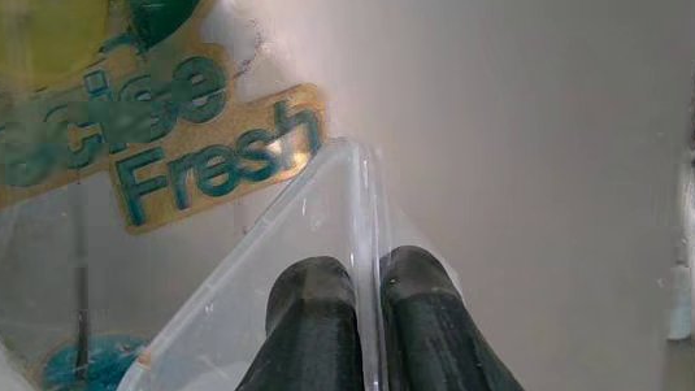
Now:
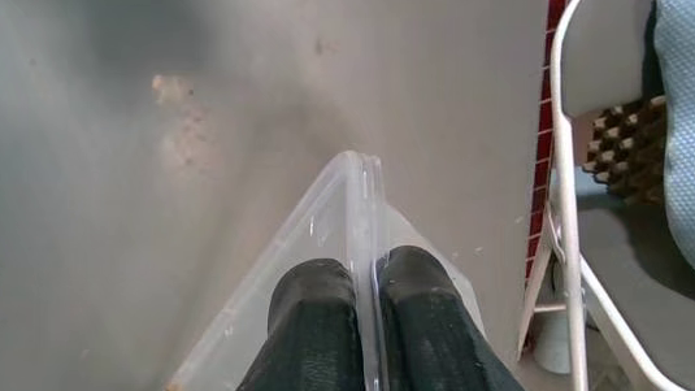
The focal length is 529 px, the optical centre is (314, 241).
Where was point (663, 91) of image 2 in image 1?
out of view
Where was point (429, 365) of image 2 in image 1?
on the gripper
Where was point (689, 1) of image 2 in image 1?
out of view
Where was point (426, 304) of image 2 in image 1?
on the gripper
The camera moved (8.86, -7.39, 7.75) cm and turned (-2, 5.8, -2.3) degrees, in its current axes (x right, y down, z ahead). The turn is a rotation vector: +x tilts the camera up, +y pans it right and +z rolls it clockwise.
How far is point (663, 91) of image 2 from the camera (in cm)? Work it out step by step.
In image 1: out of view, so can't triangulate
Depth by eye ≈ 63.1 cm
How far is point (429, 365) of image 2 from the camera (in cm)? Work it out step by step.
In image 1: it moves with the camera, so can't triangulate
Depth by eye ≈ 6.3 cm
